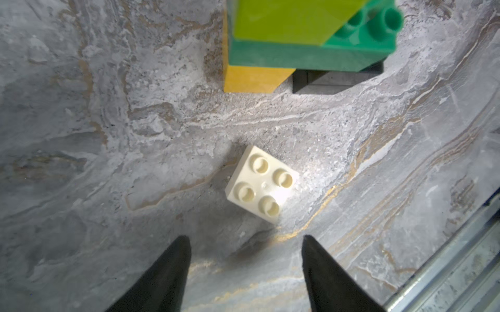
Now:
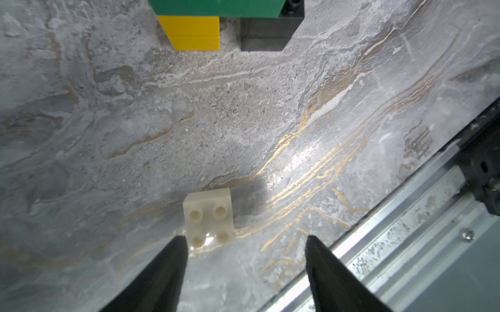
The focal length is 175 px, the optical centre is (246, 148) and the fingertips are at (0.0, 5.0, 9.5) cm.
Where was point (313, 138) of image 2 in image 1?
[361, 189]
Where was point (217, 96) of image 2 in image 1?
[264, 140]
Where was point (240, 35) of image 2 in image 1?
[293, 78]
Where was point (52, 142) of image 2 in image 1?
[70, 188]
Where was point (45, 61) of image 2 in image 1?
[73, 93]
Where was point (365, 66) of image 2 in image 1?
[413, 115]
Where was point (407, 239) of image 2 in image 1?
[454, 303]
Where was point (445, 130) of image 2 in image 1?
[488, 183]
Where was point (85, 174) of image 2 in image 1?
[106, 228]
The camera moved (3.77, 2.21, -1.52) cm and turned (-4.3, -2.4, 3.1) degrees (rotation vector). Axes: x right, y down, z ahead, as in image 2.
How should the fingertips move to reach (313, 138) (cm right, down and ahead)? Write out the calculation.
Same point in image 1: (361, 189)
Lens distortion: small
With the camera's turn undone = (361, 189) rotated by (4.3, 2.4, -3.1) degrees = (372, 170)
Shift in x = 372 − 313 = 59 px
Pixels from centre = 372 − 246 = 126 px
Depth = (focal length × move right − pixels from centre × move ahead) / shift = (175 × 3.77 − 126 × (-1.52)) / 59 = (659.75 − (-191.52)) / 59 = 851.27 / 59 = 14.4 cm
Right of the camera = (x − centre x) × depth / focal length = (313 − 246) × 14.4 / 175 = 5.5 cm
Down from the camera = (y − centre y) × depth / focal length = (138 − 148) × 14.4 / 175 = -0.8 cm
From the fingertips = (right, down, depth) − fingertips = (5.5, -0.8, 14.4) − (0.0, 5.0, 9.5) = (5.5, -5.8, 4.9) cm
Between the fingers? no
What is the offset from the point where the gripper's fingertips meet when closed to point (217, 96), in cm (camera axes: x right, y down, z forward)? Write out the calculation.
Same point in image 1: (264, 140)
Lens distortion: small
With the camera's turn undone = (264, 140) rotated by (4.3, 2.4, -3.1) degrees = (271, 126)
Shift in x = 271 − 217 = 54 px
Pixels from centre = 271 − 246 = 25 px
Depth = (focal length × move right − pixels from centre × move ahead) / shift = (175 × 3.77 − 25 × (-1.52)) / 54 = (659.75 − (-38)) / 54 = 697.75 / 54 = 12.9 cm
Right of the camera ≈ -2.1 cm
Down from the camera ≈ -3.6 cm
From the fingertips = (right, down, depth) − fingertips = (-2.1, -3.6, 12.9) − (0.0, 5.0, 9.5) = (-2.1, -8.6, 3.4) cm
Between the fingers? no
